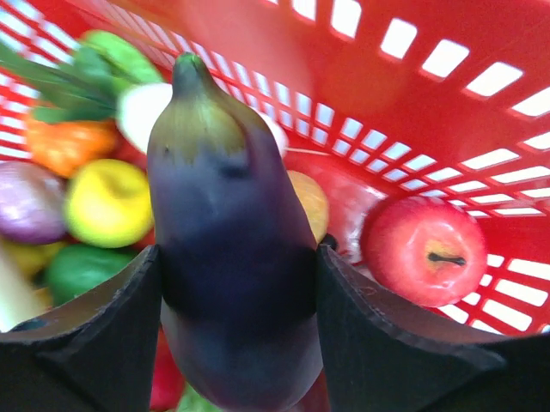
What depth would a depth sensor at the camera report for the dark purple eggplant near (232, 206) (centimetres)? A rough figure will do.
Roughly 11 cm.
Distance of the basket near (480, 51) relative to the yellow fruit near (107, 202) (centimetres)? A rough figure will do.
Roughly 25 cm.
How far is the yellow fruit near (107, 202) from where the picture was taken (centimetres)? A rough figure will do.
Roughly 27 cm.
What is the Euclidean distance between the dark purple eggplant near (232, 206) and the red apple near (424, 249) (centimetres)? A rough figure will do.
Roughly 17 cm.
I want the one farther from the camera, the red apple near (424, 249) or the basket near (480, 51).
The red apple.
